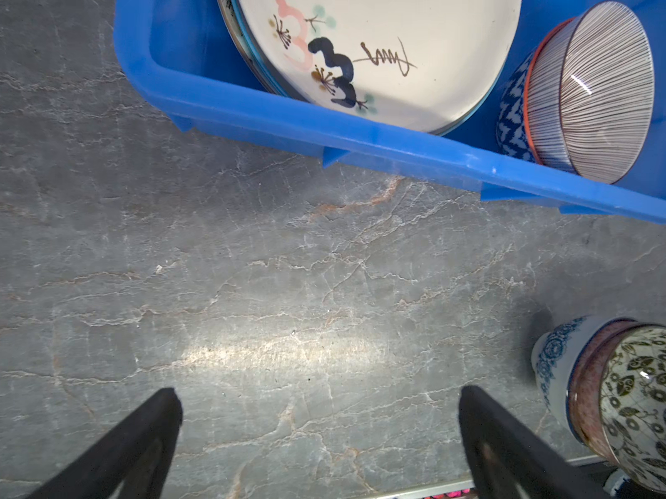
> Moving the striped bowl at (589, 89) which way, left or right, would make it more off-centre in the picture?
right
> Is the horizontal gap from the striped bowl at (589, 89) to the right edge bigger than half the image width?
no
